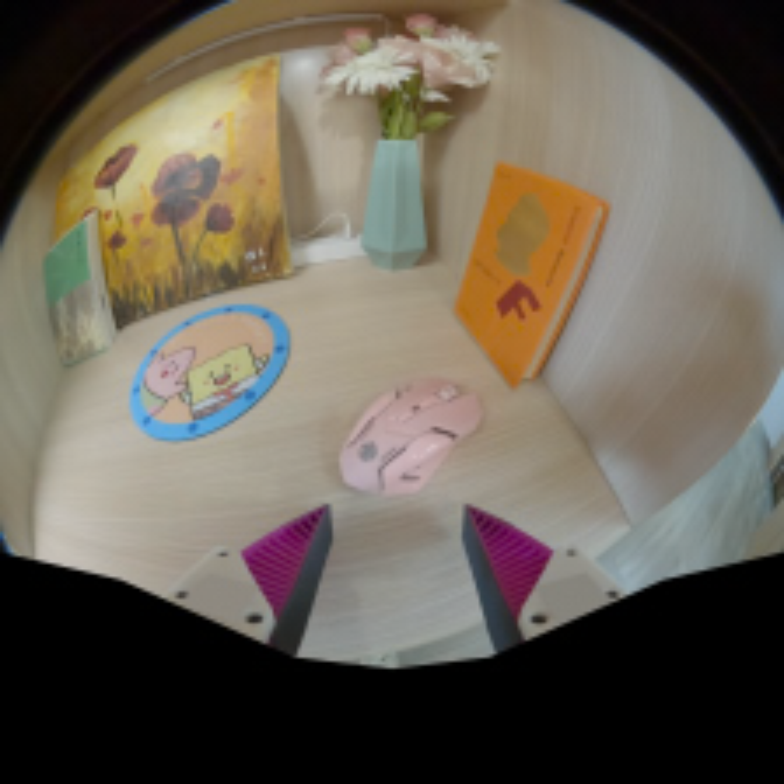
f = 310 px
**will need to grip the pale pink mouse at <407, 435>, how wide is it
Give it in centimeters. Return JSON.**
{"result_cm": 6.4}

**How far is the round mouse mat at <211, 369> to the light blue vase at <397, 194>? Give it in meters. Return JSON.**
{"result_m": 0.307}

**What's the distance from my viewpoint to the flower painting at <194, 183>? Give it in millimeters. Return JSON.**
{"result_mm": 276}

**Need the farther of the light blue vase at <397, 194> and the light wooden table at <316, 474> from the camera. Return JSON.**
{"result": "light blue vase"}

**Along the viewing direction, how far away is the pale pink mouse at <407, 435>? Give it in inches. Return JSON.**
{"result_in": 7.9}

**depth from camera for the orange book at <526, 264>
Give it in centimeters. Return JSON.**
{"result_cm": 22.6}

